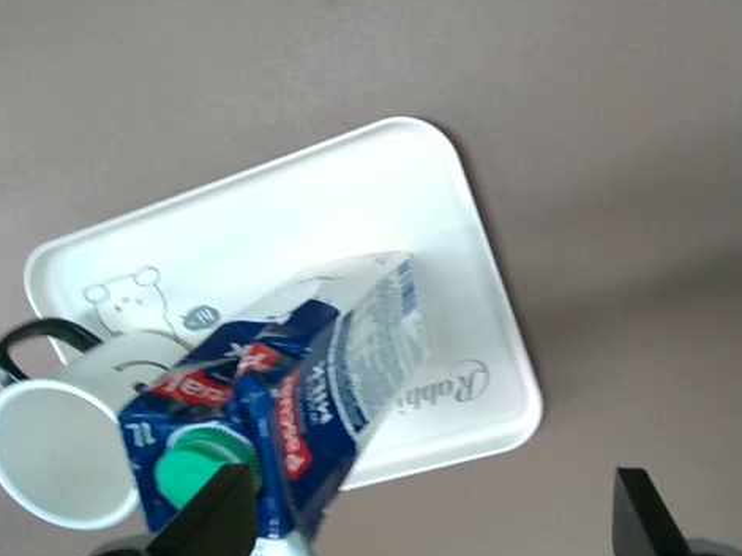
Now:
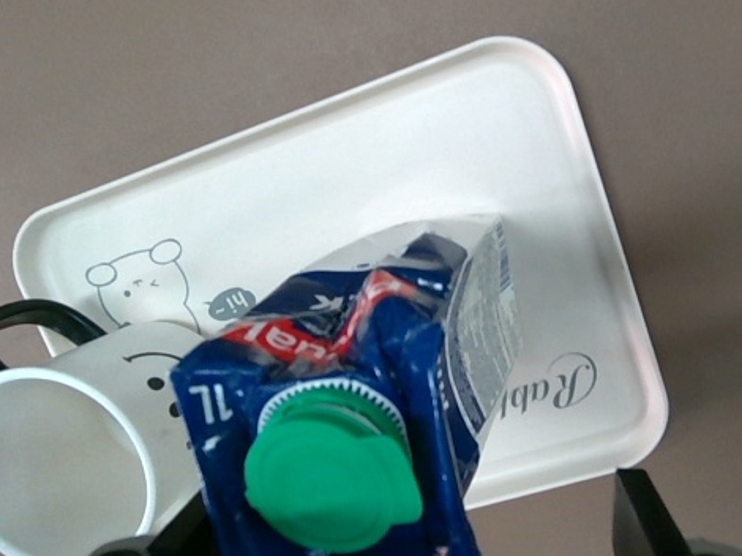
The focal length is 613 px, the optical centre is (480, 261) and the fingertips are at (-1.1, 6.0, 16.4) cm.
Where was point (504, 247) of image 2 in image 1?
[408, 280]
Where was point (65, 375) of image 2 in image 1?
[69, 384]
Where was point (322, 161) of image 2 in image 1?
[267, 209]
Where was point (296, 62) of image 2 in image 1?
[242, 130]
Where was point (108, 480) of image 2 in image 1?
[109, 454]
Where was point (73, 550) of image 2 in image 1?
[88, 509]
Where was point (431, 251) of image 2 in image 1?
[305, 318]
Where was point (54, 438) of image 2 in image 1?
[64, 426]
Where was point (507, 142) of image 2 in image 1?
[411, 197]
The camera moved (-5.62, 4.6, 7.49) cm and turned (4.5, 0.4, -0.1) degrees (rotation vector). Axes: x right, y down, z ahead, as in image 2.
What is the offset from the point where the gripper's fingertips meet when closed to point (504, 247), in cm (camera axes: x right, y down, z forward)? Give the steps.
In image 1: (408, 280)
Lens distortion: small
Corrected for the turn = (408, 280) rotated by (-4.5, -0.4, 0.1) degrees = (403, 328)
Disparity in x = 403 - 504 = -101 px
Pixels from centre = 403 - 480 = -77 px
Depth = (focal length · move right - pixels from centre · move ahead) / disparity = (613 · (-5.62) - (-77) · 7.49) / (-101) = (-3445.06 - (-576.73)) / (-101) = -2868.33 / (-101) = 28.4 cm
Right of the camera = (x - centre x) · depth / focal length = (504 - 480) · 28.4 / 613 = 1.1 cm
Down from the camera = (y - centre y) · depth / focal length = (247 - 261) · 28.4 / 613 = -0.6 cm
From the fingertips = (right, down, depth) - fingertips = (1.1, -0.6, 28.4) - (-1.1, 6.0, 16.4) = (2.2, -6.6, 12.0) cm
If I closed now, would that point be between the fingertips? no
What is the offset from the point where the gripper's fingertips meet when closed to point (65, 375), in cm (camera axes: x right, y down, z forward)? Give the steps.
In image 1: (69, 384)
Lens distortion: small
Corrected for the turn = (69, 384) rotated by (-4.5, -0.4, 0.1) degrees = (55, 435)
Disparity in y = 435 - 375 = 60 px
Pixels from centre = 435 - 261 = 174 px
Depth = (focal length · move down - pixels from centre · move ahead) / disparity = (613 · 4.6 - 174 · 7.49) / 60 = (2819.8 - 1303.26) / 60 = 1516.54 / 60 = 25.3 cm
Right of the camera ≈ -17.4 cm
Down from the camera ≈ 4.8 cm
From the fingertips = (right, down, depth) - fingertips = (-17.4, 4.8, 25.3) - (-1.1, 6.0, 16.4) = (-16.3, -1.2, 8.9) cm
If I closed now, would that point be between the fingertips? no
